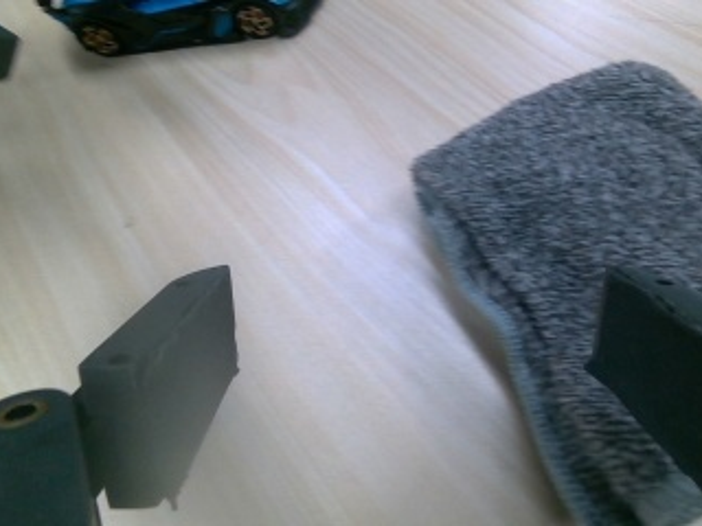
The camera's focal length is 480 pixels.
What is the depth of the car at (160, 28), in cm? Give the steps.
True size ~ 12.6 cm
Edge pixels: (69, 28), (303, 28)
Size in pixels = 303 - 69 = 234 px
Distance from the camera = focal length * true size / size in pixels = 480 * 12.6 / 234 = 25.8 cm
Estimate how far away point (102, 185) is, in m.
0.228
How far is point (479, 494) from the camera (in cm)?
14.7
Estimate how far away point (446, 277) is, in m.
0.182
